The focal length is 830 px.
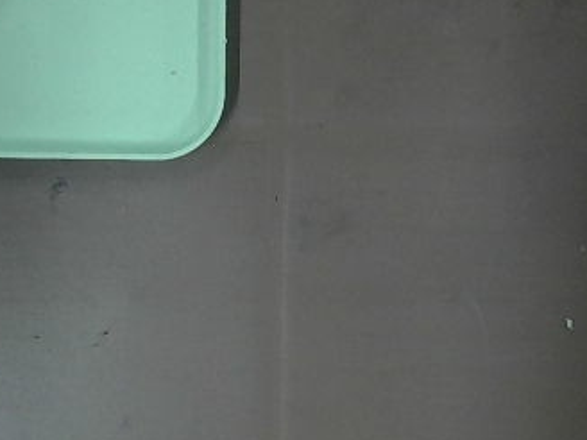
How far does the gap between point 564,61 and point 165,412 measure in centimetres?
28.1

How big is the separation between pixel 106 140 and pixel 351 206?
0.438 feet

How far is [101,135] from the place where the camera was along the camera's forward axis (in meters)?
0.429

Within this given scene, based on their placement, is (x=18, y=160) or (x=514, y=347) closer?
(x=18, y=160)

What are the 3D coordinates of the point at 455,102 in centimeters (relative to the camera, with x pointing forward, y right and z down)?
(44.3, 8.4, -6.1)

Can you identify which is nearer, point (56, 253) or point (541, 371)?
point (56, 253)

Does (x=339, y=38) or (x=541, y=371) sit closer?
(x=339, y=38)

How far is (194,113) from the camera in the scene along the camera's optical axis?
43.2 cm

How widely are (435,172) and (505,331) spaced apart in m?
0.096

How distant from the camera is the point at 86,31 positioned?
423mm

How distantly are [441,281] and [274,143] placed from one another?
11.6 centimetres

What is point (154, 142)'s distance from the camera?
0.432 meters

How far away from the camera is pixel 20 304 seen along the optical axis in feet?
1.427

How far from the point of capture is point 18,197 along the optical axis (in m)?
0.429

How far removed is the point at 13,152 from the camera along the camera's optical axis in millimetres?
421

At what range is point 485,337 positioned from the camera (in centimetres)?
45.8

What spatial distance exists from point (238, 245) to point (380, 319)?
0.283ft

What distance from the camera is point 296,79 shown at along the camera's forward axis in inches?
17.13

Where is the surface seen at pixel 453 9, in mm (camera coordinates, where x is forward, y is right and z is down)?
(438, 82, -108)

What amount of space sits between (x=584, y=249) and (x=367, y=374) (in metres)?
0.134

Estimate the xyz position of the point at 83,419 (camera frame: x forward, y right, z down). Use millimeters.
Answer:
(444, -115, 109)
